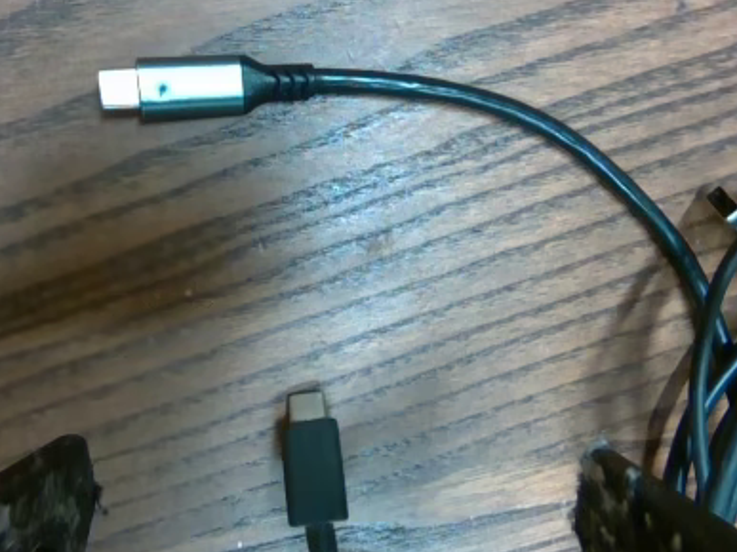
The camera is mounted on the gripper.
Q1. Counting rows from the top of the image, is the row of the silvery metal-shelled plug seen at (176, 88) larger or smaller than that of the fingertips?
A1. Smaller.

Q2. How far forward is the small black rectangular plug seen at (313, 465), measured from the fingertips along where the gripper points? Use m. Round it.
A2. About 0.03 m.

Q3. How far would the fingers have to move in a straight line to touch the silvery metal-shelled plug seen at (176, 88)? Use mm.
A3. About 79 mm.

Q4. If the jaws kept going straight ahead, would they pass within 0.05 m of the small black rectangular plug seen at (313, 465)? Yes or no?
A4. Yes.

